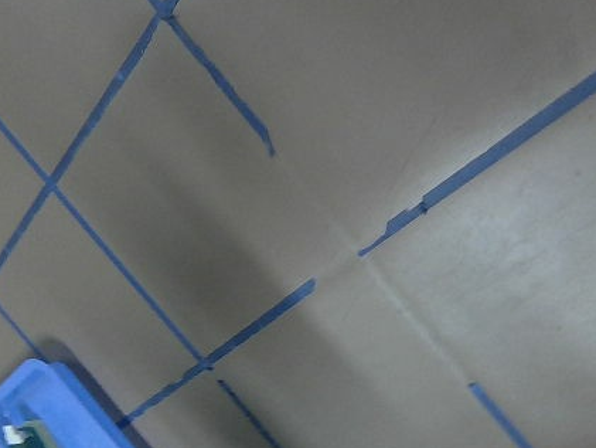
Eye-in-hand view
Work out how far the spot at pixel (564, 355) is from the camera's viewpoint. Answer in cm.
46.9 centimetres.
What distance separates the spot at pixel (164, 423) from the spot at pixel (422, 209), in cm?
~43.1 centimetres
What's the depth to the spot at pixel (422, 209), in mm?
Roughly 475 millimetres from the viewpoint.
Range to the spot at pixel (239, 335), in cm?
Roughly 62.1 centimetres.
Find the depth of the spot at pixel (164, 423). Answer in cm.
It's about 74.1 centimetres away.
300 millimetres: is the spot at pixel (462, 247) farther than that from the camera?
yes
